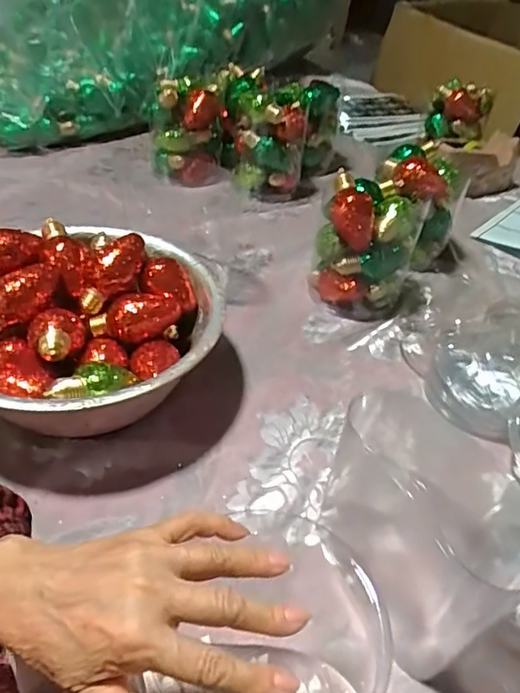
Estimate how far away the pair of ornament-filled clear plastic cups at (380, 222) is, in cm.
74.2
